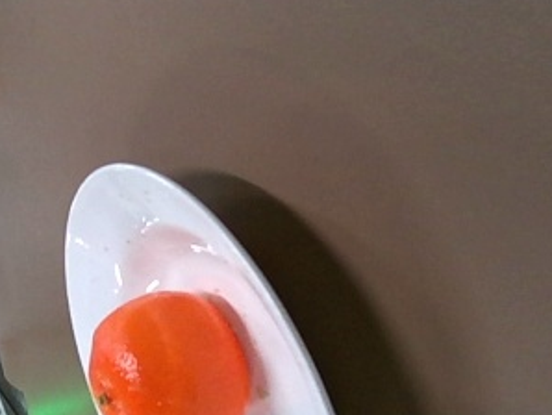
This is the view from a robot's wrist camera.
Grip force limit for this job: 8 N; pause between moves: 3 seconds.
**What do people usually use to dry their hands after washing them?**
A towel

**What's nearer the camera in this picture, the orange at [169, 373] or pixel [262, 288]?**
Pixel [262, 288].

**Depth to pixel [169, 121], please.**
~31.5 centimeters.

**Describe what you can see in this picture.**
An orange, rounded fruit sits on a shiny white oval dish, which casts a dark shadow on a plain brown surface.

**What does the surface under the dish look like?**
It is a plain, brownish surface with no pattern.

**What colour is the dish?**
The dish is white.

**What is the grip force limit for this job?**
The grip force limit is 8 N.

